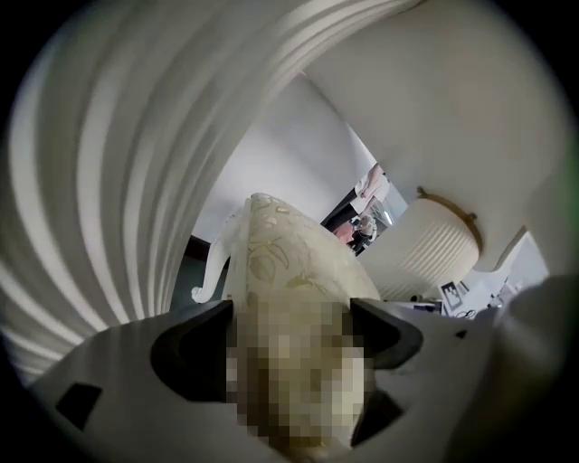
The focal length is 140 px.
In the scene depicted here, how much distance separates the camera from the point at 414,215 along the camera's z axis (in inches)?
11.92
